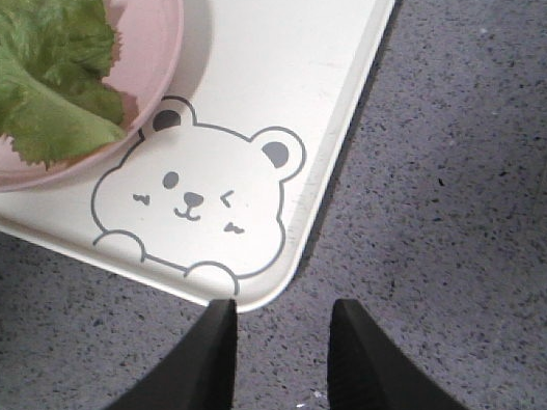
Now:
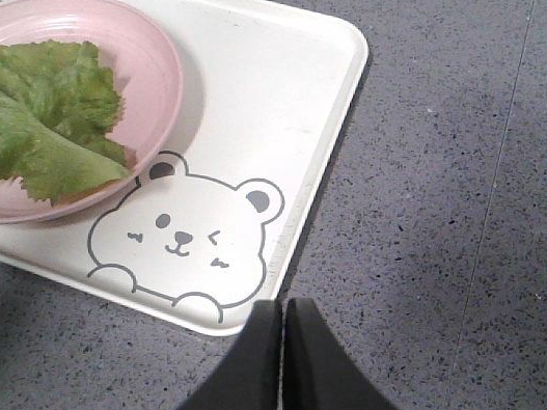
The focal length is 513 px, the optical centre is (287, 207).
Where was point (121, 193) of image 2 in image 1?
[123, 150]
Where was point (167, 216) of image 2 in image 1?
[175, 174]
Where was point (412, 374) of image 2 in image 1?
[447, 351]
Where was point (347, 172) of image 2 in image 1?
[379, 115]
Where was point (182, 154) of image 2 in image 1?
[188, 99]
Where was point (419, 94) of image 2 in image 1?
[470, 10]
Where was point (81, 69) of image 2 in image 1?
[66, 1]
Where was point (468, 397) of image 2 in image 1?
[510, 377]
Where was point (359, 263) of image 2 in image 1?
[391, 225]
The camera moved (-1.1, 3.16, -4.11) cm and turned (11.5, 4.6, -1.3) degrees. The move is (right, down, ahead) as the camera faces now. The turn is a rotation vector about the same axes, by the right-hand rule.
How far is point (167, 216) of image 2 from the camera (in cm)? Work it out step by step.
In image 1: (175, 174)
Lens distortion: small
Without the rotation = (175, 174) rotated by (-11.5, -4.6, 1.3) degrees = (130, 275)
Disparity in y = 275 - 216 = 59 px
Pixels from centre = 275 - 207 = 68 px
Depth = (focal length * move down - pixels from centre * move ahead) / disparity = (513 * 3.16 - 68 * (-4.11)) / 59 = (1621.08 - (-279.48)) / 59 = 1900.56 / 59 = 32.2 cm
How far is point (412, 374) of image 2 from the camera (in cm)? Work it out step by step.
In image 1: (447, 351)
Lens distortion: small
Without the rotation = (447, 351) rotated by (-11.5, -4.6, 1.3) degrees = (409, 469)
Disparity in y = 469 - 374 = 95 px
Pixels from centre = 469 - 207 = 262 px
Depth = (focal length * move down - pixels from centre * move ahead) / disparity = (513 * 3.16 - 262 * (-4.11)) / 95 = (1621.08 - (-1076.82)) / 95 = 2697.9 / 95 = 28.4 cm
